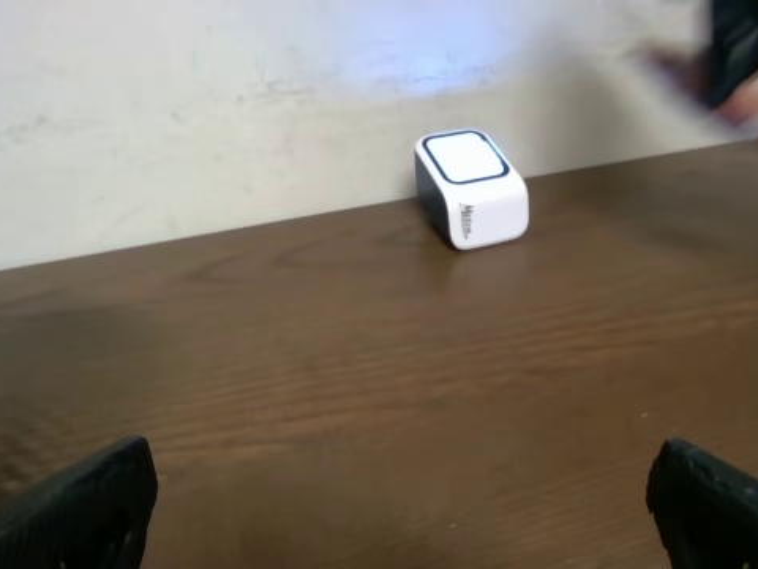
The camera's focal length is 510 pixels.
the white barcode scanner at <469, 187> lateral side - Right
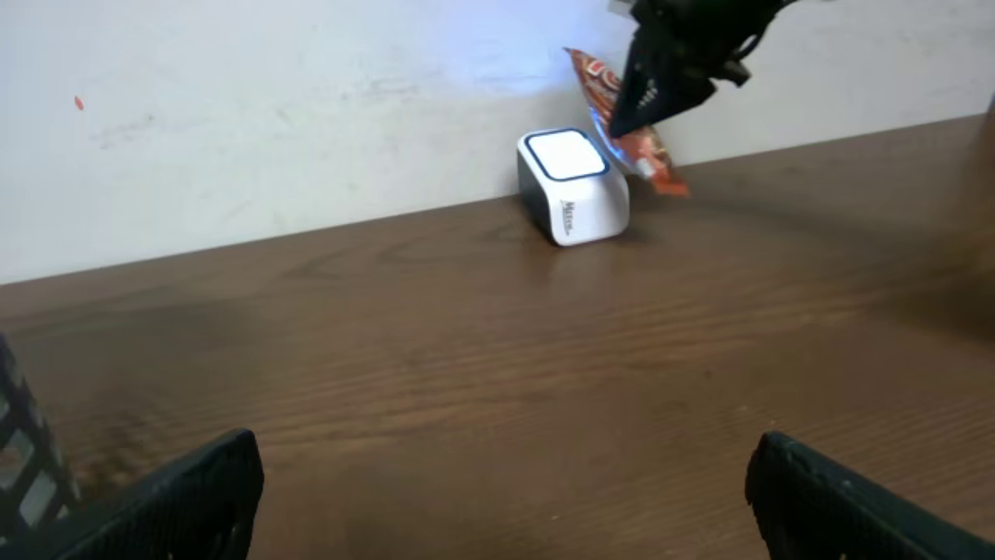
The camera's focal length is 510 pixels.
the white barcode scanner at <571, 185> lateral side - Right
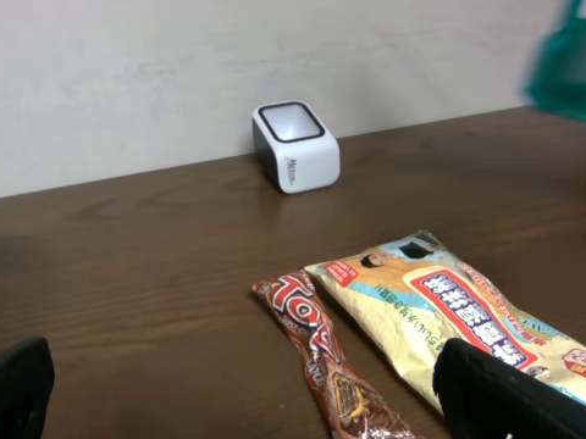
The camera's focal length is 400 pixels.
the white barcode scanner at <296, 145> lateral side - Right
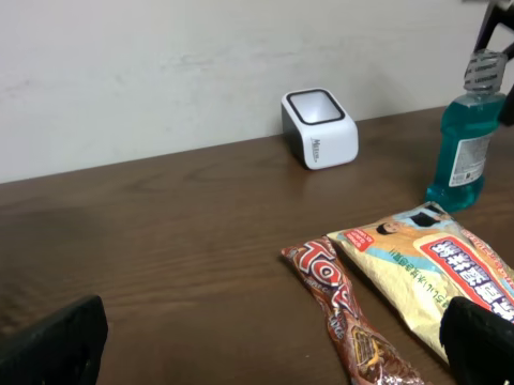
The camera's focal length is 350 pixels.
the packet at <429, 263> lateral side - Right
